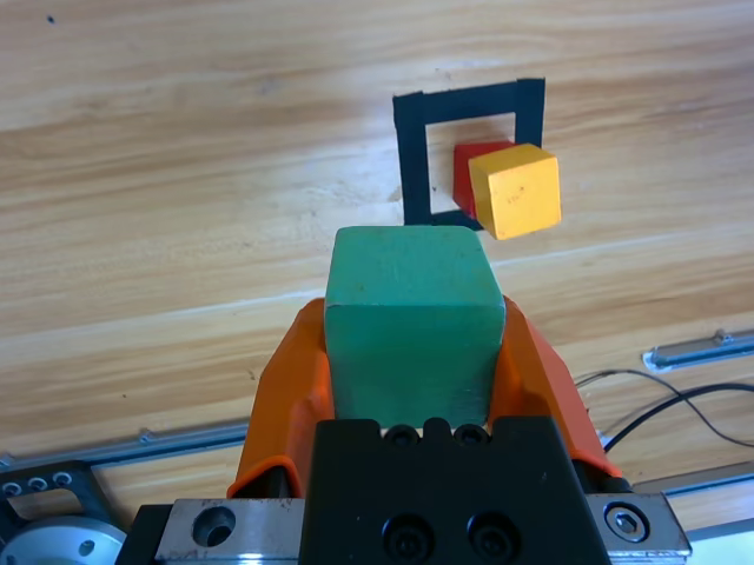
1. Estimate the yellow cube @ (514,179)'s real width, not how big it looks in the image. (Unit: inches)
1.8 inches
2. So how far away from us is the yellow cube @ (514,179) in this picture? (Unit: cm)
25.0 centimetres
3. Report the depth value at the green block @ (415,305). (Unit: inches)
4.0 inches
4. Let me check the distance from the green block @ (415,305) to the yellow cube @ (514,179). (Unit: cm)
17.4 centimetres
